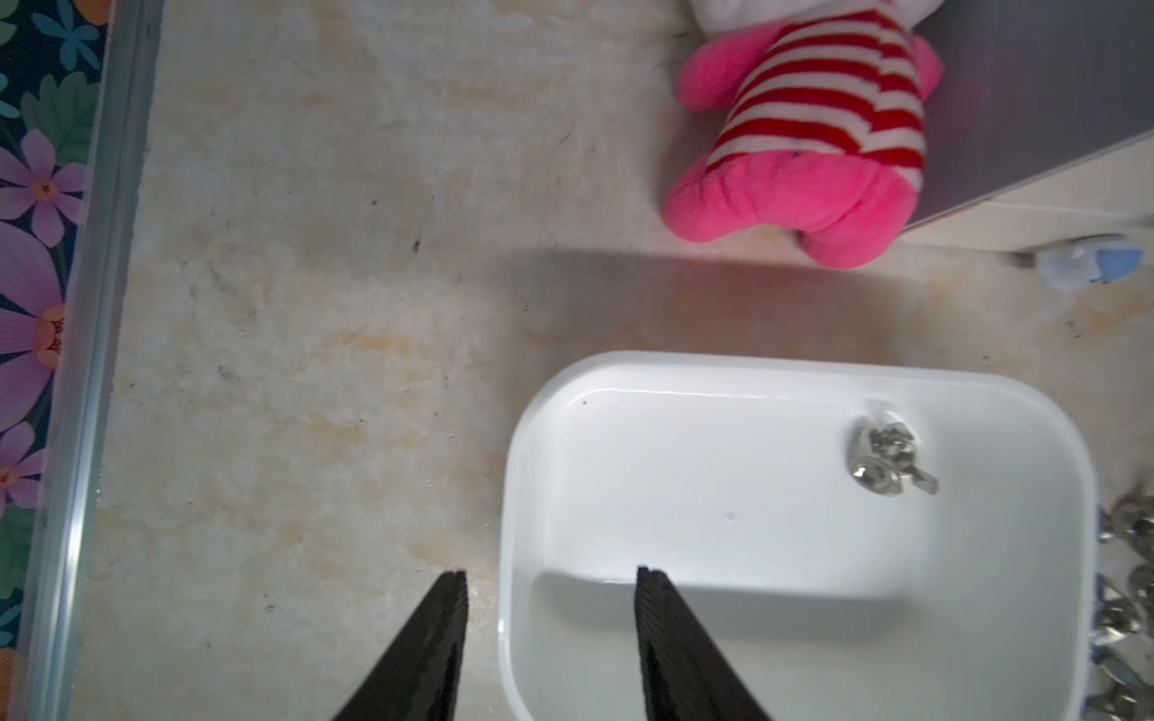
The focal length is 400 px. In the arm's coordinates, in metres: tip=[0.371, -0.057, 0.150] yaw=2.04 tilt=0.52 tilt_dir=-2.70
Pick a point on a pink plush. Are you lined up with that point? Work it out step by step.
Pink plush: at (835, 193)
Where the gripper would land: (559, 470)
Gap right in the image ≈ 0.108 m
Gap up in the image ≈ 0.113 m
Image right, in the arm's axes = (cos(yaw), sin(yaw)) = (cos(2.04), sin(2.04)) = (-0.452, 0.892)
Image up, in the arm's axes = (-sin(yaw), cos(yaw)) = (-0.892, -0.452)
Move = gap right × image right + gap up × image up = 0.108 × (-0.452, 0.892) + 0.113 × (-0.892, -0.452) = (-0.150, 0.045) m
New position = tip + move = (0.371, -0.057) + (-0.150, 0.045) = (0.221, -0.012) m
Length of the move = √((-0.150)² + 0.045²) = 0.157 m
Lined up (within 0.02 m)? 0.157 ≥ 0.02, so no
